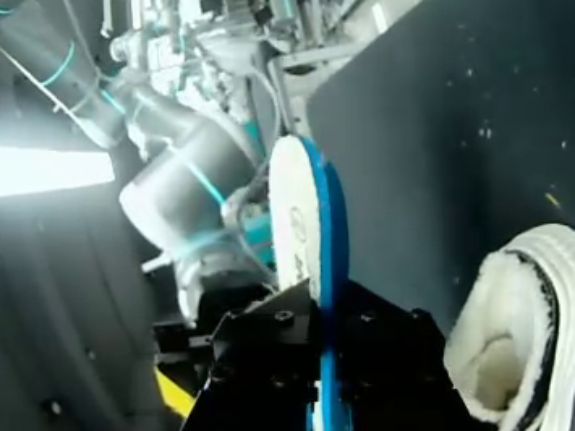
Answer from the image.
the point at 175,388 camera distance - 148 mm
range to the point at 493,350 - 188 mm
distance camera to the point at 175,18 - 1531 mm
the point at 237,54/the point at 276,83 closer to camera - The point at 276,83
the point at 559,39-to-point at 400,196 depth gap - 266 mm
